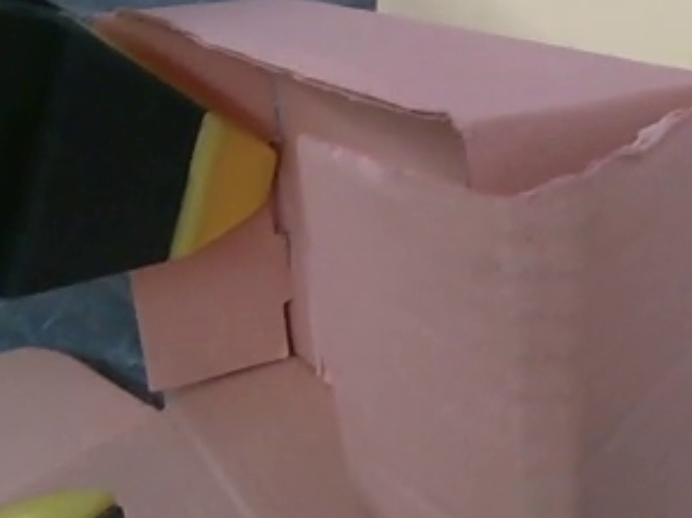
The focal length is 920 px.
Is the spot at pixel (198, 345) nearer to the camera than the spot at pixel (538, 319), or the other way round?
Should be the spot at pixel (538, 319).
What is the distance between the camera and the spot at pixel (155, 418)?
The camera is 24.7 cm from the spot at pixel (155, 418).
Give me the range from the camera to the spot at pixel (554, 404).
I'd estimate 10.3 cm.
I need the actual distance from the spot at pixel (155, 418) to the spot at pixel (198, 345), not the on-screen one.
~2.2 cm
